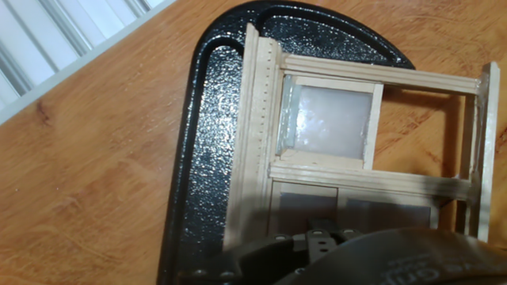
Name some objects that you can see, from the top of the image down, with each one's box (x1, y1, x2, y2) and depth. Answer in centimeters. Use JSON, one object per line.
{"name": "black tray", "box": [158, 1, 414, 285], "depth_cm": 22.0}
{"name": "wooden miniature cabinet", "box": [224, 25, 499, 247], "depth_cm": 21.4}

